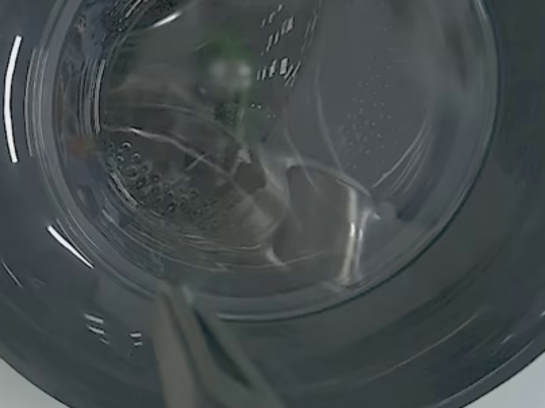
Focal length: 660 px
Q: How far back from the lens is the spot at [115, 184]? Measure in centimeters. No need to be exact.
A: I'd estimate 54 centimeters.
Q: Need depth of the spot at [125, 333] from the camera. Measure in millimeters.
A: I'd say 517 millimeters.
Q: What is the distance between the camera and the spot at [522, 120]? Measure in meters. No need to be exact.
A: 0.50 meters or so.
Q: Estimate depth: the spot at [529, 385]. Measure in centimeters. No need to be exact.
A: 58 centimeters from the camera.
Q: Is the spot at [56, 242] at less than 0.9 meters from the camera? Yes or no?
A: Yes.
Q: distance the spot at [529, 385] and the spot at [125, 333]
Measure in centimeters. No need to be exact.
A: I'd say 31 centimeters.
